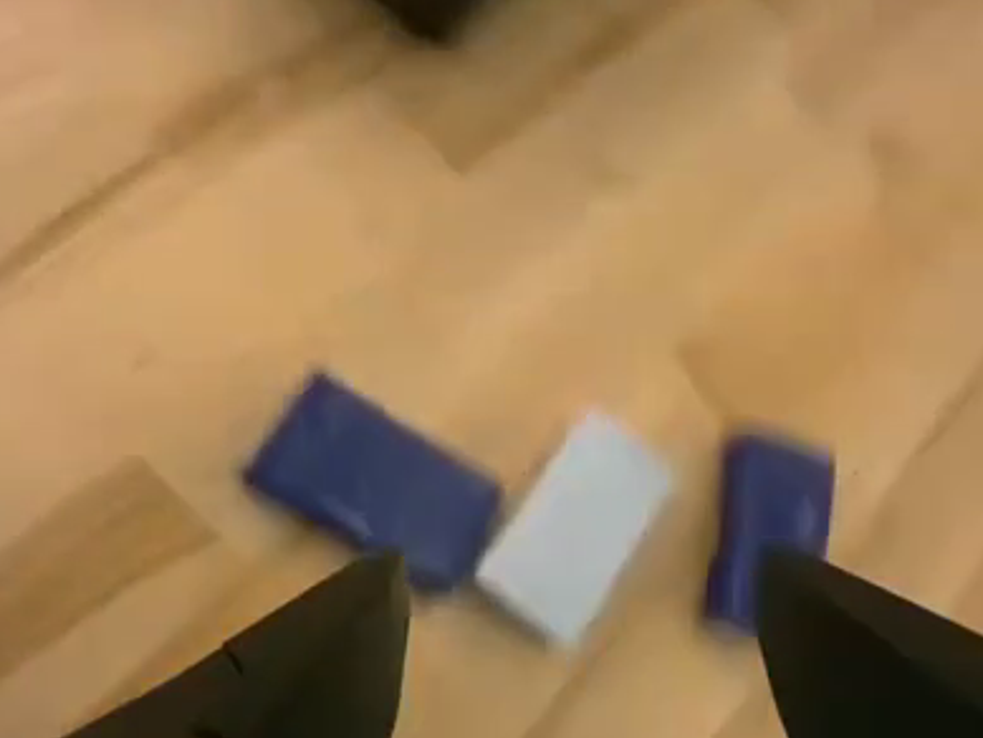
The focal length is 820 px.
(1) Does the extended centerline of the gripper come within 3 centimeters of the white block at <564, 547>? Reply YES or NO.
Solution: NO
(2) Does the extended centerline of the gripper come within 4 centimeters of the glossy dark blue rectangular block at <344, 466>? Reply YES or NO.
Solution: NO
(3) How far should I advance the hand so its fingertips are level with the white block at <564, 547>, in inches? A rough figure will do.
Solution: It's 4 inches.
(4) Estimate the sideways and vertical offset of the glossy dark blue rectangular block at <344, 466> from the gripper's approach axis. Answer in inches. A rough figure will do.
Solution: Shift 2 inches left and 1 inch down.
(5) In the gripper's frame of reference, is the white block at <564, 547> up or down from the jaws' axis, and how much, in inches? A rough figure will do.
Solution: The gripper should go 2 inches down.
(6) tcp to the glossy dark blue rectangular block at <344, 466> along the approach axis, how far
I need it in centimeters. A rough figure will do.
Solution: 10 centimeters forward.
